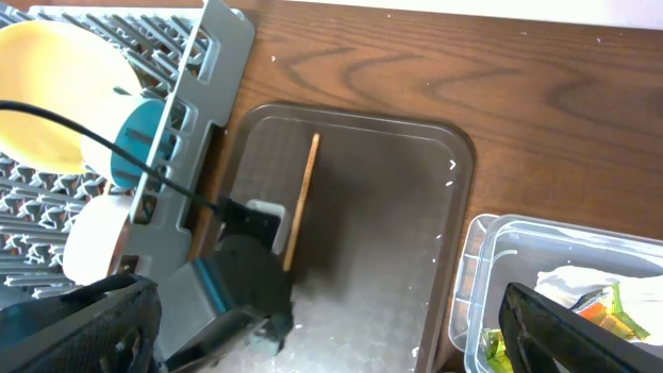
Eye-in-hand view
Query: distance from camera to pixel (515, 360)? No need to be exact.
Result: 9 cm
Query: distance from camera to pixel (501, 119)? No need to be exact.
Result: 39 cm
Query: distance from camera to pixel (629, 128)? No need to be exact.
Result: 35 cm
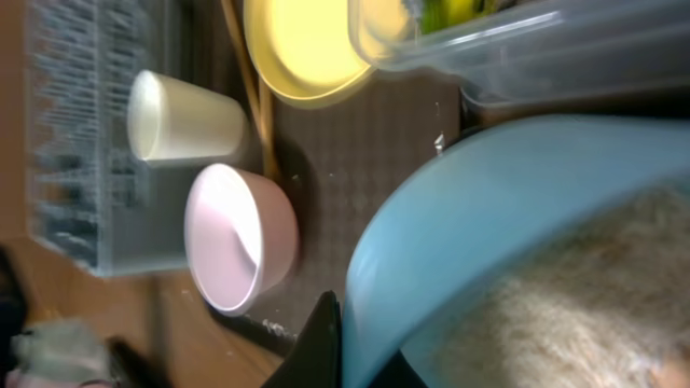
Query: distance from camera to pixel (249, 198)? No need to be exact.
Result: 27 cm
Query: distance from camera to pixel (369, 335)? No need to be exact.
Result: 7 cm
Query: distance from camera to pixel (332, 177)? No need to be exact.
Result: 26 cm
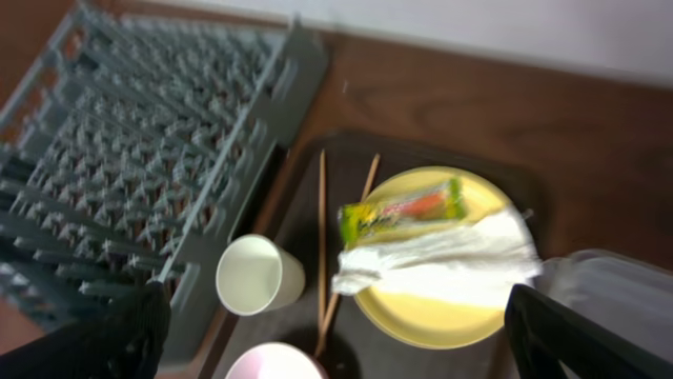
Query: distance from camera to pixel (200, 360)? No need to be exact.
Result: 41 cm
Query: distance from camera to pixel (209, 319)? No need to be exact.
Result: 43 cm
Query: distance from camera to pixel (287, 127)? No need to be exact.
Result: 47 cm
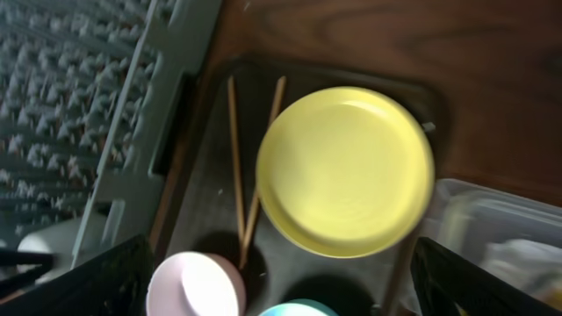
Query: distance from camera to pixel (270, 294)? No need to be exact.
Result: 34 cm
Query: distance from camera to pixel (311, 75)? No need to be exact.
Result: 36 cm
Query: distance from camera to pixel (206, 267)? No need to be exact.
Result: 36 cm
